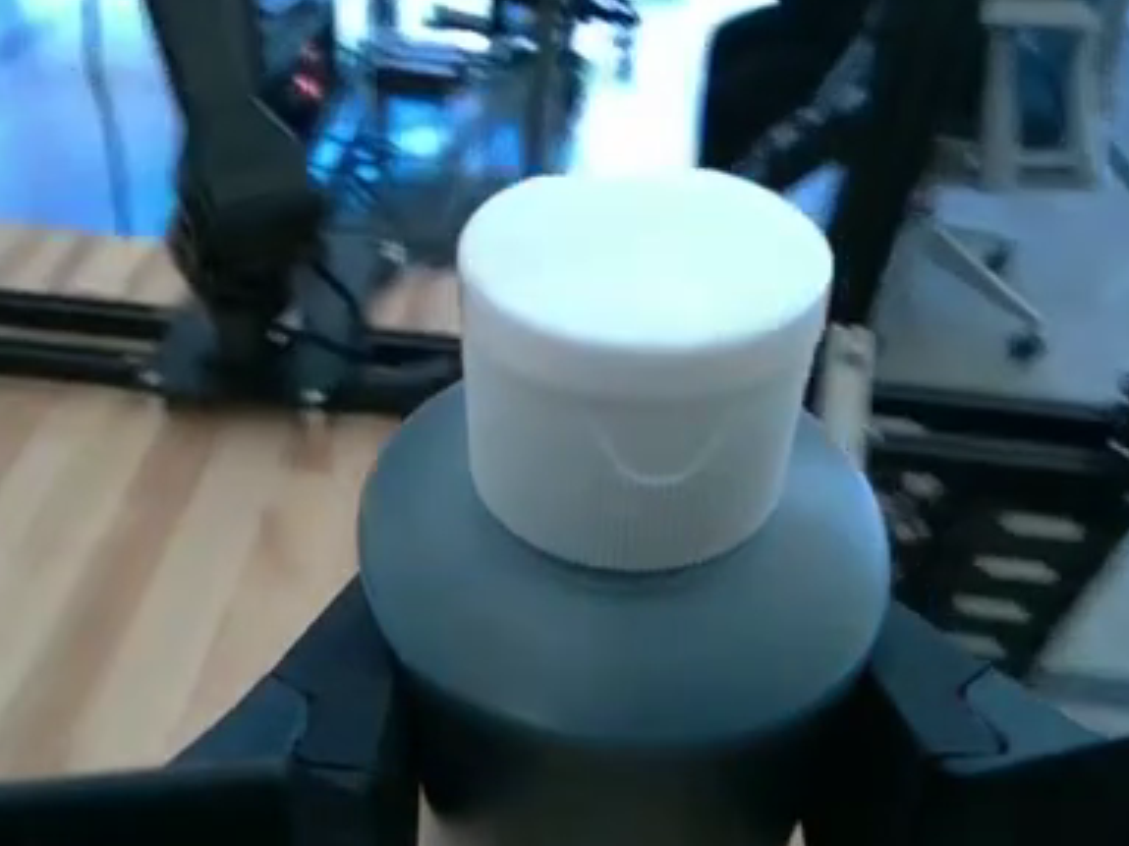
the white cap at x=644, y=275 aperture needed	2.5 cm
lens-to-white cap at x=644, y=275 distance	6.9 cm
